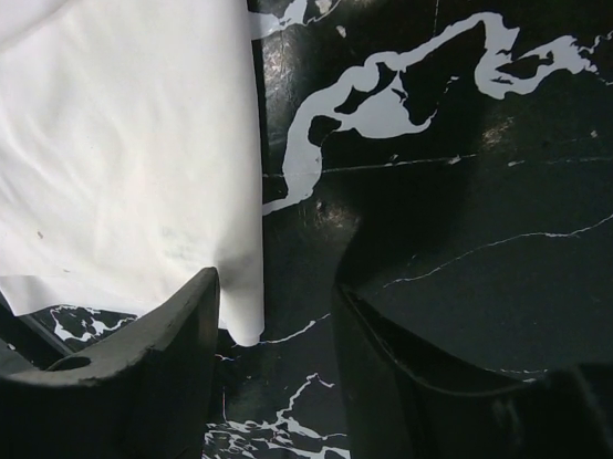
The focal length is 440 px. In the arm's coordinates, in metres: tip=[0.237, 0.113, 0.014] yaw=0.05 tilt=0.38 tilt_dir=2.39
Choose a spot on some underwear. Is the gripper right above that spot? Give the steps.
Underwear: pixel (94, 142)
Going straight down, the gripper lands at: (276, 276)
Gap right in the image ≈ -0.062 m
Gap up in the image ≈ 0.045 m
Image right, in the arm's axes = (cos(yaw), sin(yaw)) = (cos(0.05), sin(0.05)) = (0.999, 0.050)
Image up, in the arm's axes = (-sin(yaw), cos(yaw)) = (-0.050, 0.999)
Move = gap right × image right + gap up × image up = -0.062 × (0.999, 0.050) + 0.045 × (-0.050, 0.999) = (-0.064, 0.042) m
Target = tip + move = (0.237, 0.113) + (-0.064, 0.042) = (0.173, 0.155) m
Distance to move = √((-0.064)² + 0.042²) = 0.077 m
Lined up (within 0.02 m)? 0.077 ≥ 0.02, so no
